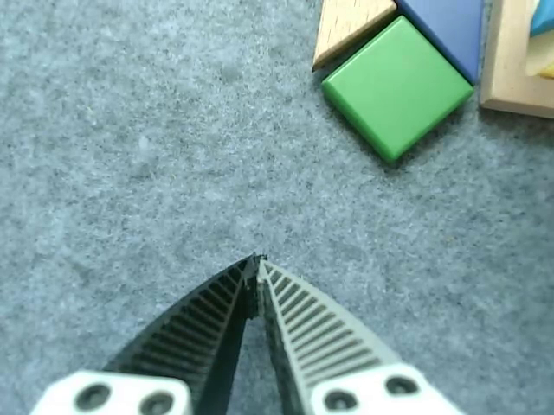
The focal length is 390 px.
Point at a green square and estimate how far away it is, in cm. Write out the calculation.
Location: (395, 90)
Opposite edges: (354, 125), (438, 51)
Size in pixels = √((438 − 354)² + (125 − 51)²) = 112 px
True size ≈ 3.6 cm
Depth = focal length × true size ÷ size in pixels = 390 × 3.6 ÷ 112 = 12.5 cm
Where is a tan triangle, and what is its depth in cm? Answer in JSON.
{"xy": [347, 19], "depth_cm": 12.9}
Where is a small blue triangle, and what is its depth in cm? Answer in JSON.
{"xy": [543, 19], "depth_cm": 12.5}
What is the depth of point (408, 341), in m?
0.128
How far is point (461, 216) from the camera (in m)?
0.131
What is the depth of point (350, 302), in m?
0.130
